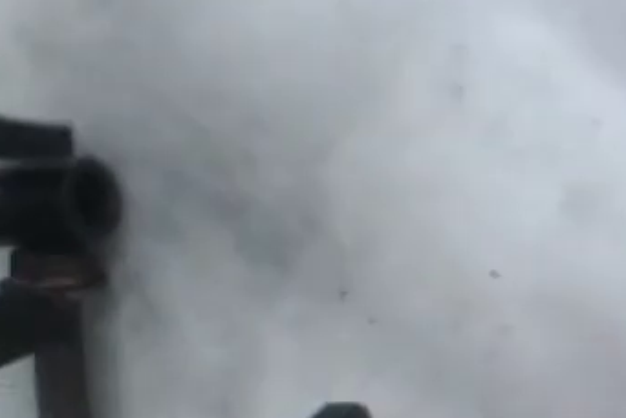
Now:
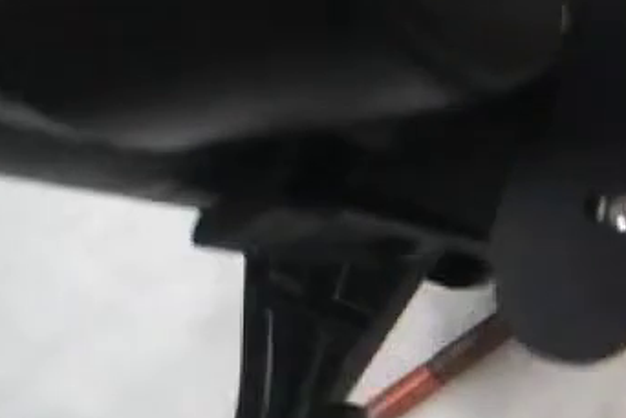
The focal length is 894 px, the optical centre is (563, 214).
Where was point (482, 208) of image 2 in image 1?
moved
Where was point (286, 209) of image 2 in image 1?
moved
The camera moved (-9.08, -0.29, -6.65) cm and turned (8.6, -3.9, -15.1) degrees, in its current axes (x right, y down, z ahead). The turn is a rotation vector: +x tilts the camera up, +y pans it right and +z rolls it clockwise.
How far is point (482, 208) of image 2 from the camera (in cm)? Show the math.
In image 1: it moved, so can't triangulate
Depth ≈ 12.3 cm
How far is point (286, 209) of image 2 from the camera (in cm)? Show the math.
In image 1: it moved, so can't triangulate
Depth ≈ 14.7 cm
